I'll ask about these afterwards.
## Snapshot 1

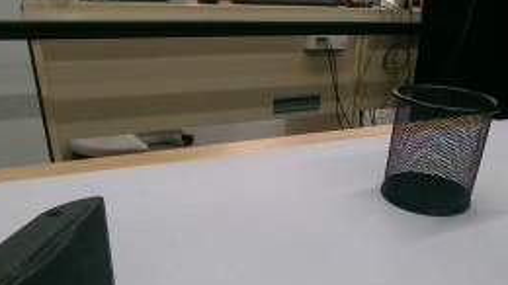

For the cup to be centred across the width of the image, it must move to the left.
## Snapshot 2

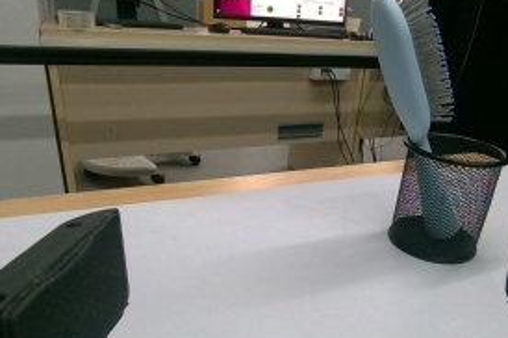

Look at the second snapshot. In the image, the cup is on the right.
